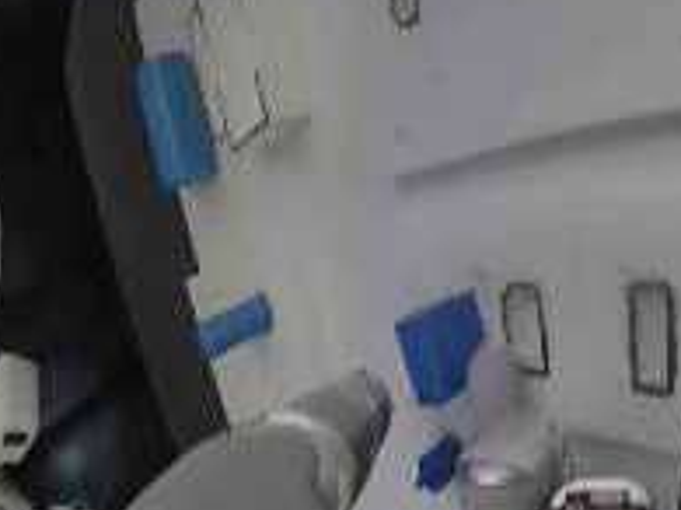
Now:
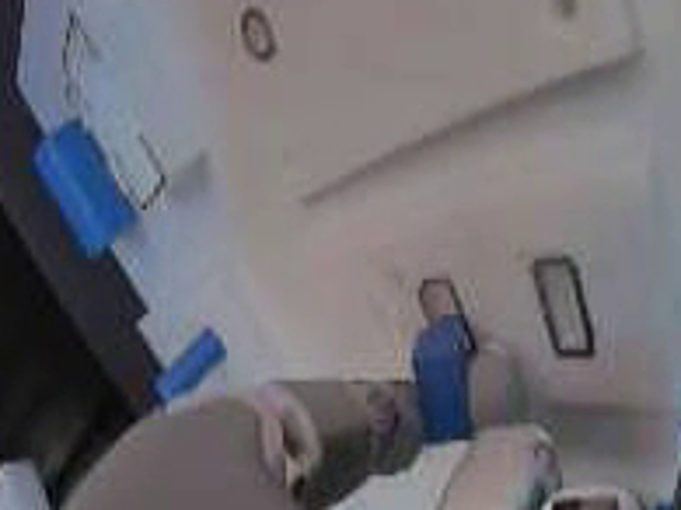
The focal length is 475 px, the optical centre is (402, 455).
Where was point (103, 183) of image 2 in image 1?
[195, 118]
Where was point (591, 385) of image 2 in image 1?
[660, 428]
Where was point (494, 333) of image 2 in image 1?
[571, 355]
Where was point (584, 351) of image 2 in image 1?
[663, 389]
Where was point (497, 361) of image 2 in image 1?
[567, 388]
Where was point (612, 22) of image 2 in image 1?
out of view
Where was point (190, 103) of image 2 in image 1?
[311, 57]
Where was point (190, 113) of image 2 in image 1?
[308, 68]
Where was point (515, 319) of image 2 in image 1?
[597, 343]
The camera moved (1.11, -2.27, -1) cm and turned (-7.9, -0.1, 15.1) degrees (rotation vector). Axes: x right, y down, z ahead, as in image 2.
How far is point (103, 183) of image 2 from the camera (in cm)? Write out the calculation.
Same point in image 1: (195, 118)
Lens distortion: too large to triangulate
Depth by eye: about 20.3 cm
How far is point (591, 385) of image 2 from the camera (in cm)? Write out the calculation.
Same point in image 1: (660, 428)
Lens distortion: too large to triangulate
Depth by eye: about 11.7 cm
